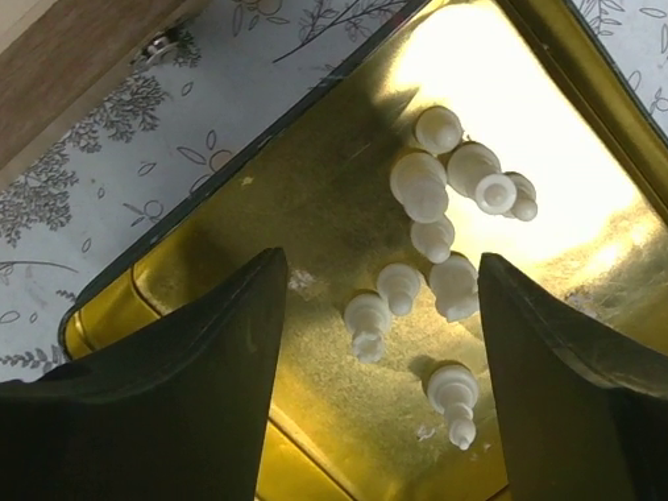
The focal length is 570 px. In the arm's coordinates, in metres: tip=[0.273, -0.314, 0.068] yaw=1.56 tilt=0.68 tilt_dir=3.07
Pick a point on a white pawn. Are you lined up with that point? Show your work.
White pawn: at (481, 183)
Spot straight below the gripper: (379, 212)
Gap right in the image ~ 0.035 m
Gap up in the image ~ 0.012 m
Image right, in the arm's axes = (cos(yaw), sin(yaw)) = (cos(1.56), sin(1.56)) = (0.011, 1.000)
Image up, in the arm's axes = (-sin(yaw), cos(yaw)) = (-1.000, 0.011)
Move = gap right * image right + gap up * image up = 0.035 * (0.011, 1.000) + 0.012 * (-1.000, 0.011) = (-0.012, 0.035) m
Goal = tip + move = (0.273, -0.314) + (-0.012, 0.035) = (0.261, -0.279) m
Distance to move = sqrt((-0.012)**2 + 0.035**2) = 0.037 m
Lined up (within 0.02 m)? 0.037 >= 0.02, so no
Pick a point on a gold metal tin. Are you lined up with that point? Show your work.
Gold metal tin: at (633, 247)
Spot straight below the gripper: (379, 212)
Gap right in the image ~ 0.095 m
Gap up in the image ~ -0.014 m
Image right, in the arm's axes = (cos(yaw), sin(yaw)) = (cos(1.56), sin(1.56)) = (0.011, 1.000)
Image up, in the arm's axes = (-sin(yaw), cos(yaw)) = (-1.000, 0.011)
Move = gap right * image right + gap up * image up = 0.095 * (0.011, 1.000) + (-0.014) * (-1.000, 0.011) = (0.015, 0.095) m
Goal = tip + move = (0.273, -0.314) + (0.015, 0.095) = (0.288, -0.219) m
Distance to move = sqrt(0.015**2 + 0.095**2) = 0.096 m
Lined up (within 0.02 m)? 0.096 >= 0.02, so no
